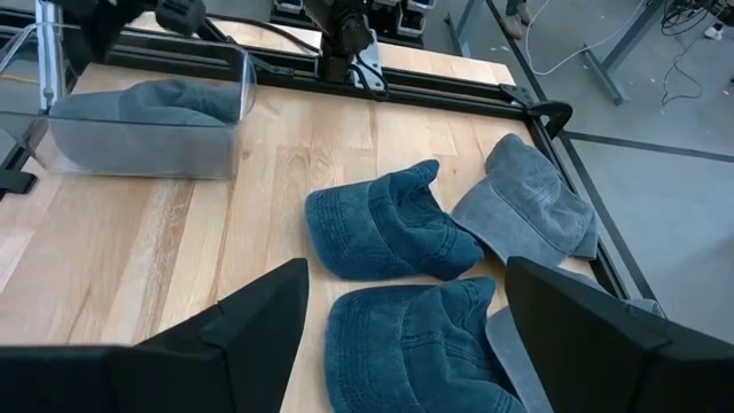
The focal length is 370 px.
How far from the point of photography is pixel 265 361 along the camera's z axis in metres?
0.075

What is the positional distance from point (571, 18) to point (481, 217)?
346.2 centimetres

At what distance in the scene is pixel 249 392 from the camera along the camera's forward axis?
2.70 inches

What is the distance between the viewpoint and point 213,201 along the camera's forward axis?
17.78 inches

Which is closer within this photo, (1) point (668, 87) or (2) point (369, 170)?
(2) point (369, 170)

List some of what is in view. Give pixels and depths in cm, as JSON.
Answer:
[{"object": "grey hat", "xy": [162, 104], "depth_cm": 43.2}]

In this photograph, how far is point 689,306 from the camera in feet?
5.230

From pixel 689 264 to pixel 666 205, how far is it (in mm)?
357

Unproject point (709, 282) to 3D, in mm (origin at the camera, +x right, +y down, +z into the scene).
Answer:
(1565, 351, 1697)

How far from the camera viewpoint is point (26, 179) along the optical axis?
0.406 m

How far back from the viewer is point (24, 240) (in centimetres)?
37.5

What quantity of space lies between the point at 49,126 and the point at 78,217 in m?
0.097

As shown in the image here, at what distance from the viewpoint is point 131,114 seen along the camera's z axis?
396 millimetres

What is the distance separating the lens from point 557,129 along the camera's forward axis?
2.304 feet

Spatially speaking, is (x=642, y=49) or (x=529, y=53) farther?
(x=642, y=49)

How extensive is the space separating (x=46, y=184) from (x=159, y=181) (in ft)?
0.378

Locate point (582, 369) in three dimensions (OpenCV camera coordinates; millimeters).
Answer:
(42, 32, 73)

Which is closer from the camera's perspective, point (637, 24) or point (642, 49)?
point (637, 24)
